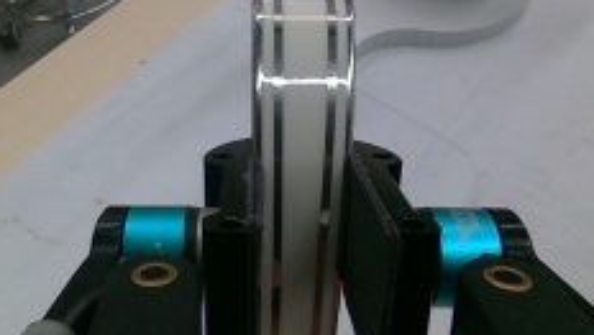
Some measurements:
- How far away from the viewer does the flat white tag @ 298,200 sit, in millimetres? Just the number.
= 86
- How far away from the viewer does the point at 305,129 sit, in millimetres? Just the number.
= 84
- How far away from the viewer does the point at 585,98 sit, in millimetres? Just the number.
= 396
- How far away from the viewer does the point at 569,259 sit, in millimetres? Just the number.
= 326
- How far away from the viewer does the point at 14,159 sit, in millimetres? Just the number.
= 361
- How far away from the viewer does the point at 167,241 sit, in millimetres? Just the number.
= 81
